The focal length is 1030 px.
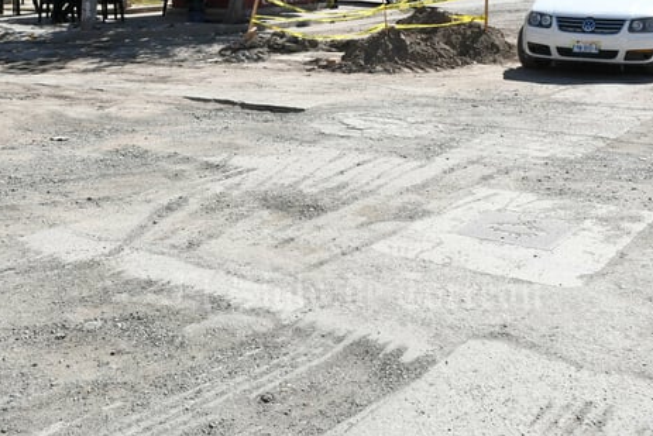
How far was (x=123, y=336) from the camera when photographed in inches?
203

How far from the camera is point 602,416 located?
14.4ft

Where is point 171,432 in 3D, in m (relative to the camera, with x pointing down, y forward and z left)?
(0.88, 4.20, 0.63)

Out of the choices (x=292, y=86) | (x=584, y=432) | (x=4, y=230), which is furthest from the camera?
(x=292, y=86)

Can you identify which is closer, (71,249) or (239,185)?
(71,249)

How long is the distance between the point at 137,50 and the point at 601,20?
8336 mm

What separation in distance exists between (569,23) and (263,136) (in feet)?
19.9

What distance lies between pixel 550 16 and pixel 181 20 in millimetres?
12246

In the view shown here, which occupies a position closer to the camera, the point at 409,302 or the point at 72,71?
the point at 409,302

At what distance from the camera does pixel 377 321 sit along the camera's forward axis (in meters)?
5.40

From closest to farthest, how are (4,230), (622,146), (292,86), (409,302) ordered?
(409,302), (4,230), (622,146), (292,86)

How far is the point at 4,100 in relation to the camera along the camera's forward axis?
1252 cm

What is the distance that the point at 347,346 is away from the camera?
508cm

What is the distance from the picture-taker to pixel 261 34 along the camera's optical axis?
1832 cm

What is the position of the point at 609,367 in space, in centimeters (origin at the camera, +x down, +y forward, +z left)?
(69, 488, -131)

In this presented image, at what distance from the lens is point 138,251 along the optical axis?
648cm

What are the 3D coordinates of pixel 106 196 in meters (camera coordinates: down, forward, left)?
(-0.16, 7.77, 1.68)

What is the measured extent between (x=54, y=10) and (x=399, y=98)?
1330cm

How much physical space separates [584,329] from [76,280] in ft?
9.30

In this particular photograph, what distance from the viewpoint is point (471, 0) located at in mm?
34566

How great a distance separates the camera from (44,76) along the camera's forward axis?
48.5 ft

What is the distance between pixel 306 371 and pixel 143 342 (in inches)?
34.4

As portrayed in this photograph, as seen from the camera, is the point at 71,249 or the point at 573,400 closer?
the point at 573,400
